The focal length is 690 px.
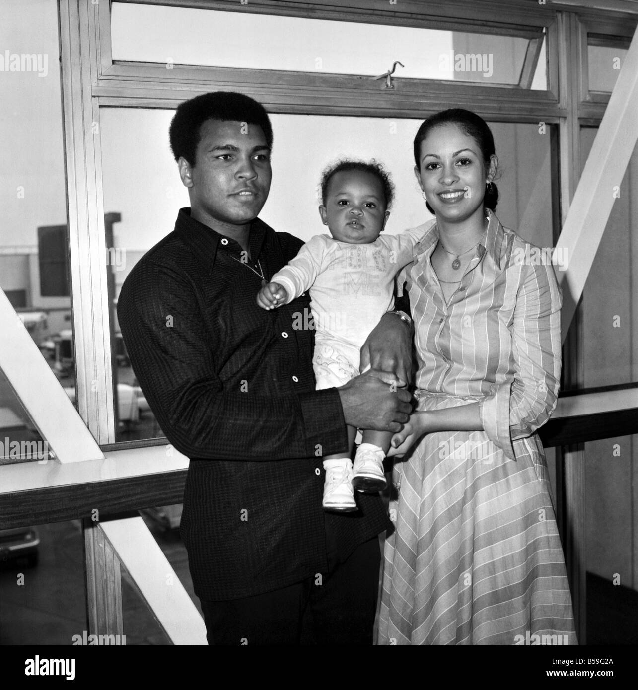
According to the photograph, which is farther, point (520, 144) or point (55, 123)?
point (520, 144)

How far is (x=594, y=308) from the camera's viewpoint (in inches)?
133

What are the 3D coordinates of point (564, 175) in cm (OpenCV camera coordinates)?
(109, -75, 305)

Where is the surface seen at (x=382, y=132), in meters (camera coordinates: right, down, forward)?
(0.25, -0.85, 2.74)

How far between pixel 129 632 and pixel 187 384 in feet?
8.46

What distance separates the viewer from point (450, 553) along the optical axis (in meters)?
1.73

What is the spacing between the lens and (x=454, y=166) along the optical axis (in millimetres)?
1644

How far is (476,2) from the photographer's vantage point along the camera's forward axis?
2.77 metres

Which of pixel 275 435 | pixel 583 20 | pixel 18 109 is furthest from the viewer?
pixel 583 20

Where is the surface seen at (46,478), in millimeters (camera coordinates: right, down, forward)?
(-802, 394, 2027)

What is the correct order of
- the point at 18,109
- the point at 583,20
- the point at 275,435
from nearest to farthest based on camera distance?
1. the point at 275,435
2. the point at 18,109
3. the point at 583,20

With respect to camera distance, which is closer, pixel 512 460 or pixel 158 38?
pixel 512 460

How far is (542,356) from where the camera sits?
5.24 feet

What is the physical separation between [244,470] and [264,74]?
1528 mm

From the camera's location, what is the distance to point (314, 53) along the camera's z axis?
8.54ft

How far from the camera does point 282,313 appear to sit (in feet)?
5.58

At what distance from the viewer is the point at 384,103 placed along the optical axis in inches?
104

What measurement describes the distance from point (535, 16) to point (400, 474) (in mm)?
2112

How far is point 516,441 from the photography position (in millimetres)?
1710

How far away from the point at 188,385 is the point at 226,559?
44 centimetres

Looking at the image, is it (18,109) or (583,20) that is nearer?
(18,109)

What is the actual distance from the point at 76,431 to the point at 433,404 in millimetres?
1189

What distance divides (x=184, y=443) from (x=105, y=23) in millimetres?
1518
